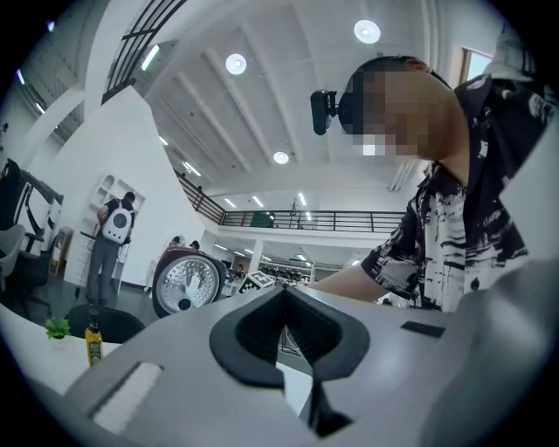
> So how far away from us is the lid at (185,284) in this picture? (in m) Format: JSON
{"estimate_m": 0.370}
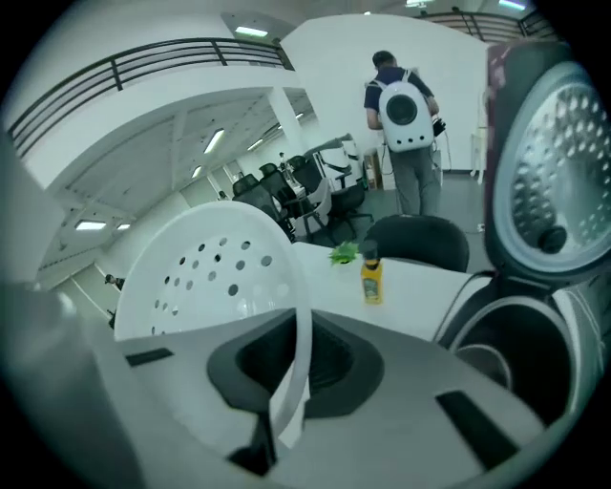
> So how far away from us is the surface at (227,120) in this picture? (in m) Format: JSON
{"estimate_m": 2.555}
